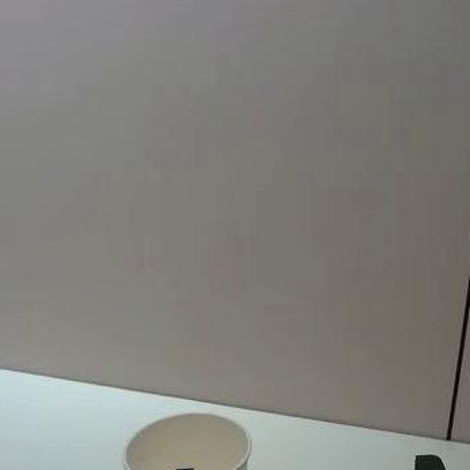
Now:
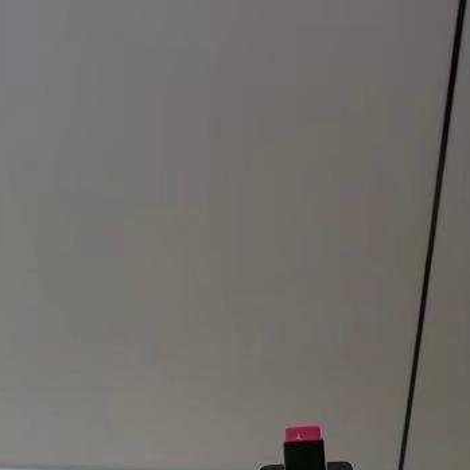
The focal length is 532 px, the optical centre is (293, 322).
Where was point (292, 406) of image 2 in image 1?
[367, 373]
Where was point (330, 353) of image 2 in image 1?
[397, 331]
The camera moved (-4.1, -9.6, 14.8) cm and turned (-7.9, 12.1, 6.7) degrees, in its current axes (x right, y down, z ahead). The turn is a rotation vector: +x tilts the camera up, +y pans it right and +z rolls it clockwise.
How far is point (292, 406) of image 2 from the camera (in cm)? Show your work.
Same point in image 1: (367, 373)
Lens distortion: small
Without the rotation = (367, 373) rotated by (7.9, -12.1, -6.7) degrees = (255, 297)
Shift in y = 297 - 406 = -109 px
Pixels from centre = 297 - 322 = -25 px
Depth = (focal length * move down - pixels from centre * move ahead) / shift = (532 * (-9.6) - (-25) * 14.8) / (-109) = (-5107.2 - (-370)) / (-109) = -4737.2 / (-109) = 43.5 cm
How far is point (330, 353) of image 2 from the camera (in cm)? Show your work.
Same point in image 1: (397, 331)
Lens distortion: small
Without the rotation = (397, 331) rotated by (7.9, -12.1, -6.7) degrees = (280, 252)
Shift in y = 252 - 353 = -101 px
Pixels from centre = 252 - 322 = -70 px
Depth = (focal length * move down - pixels from centre * move ahead) / shift = (532 * (-9.6) - (-70) * 14.8) / (-101) = (-5107.2 - (-1036)) / (-101) = -4071.2 / (-101) = 40.3 cm
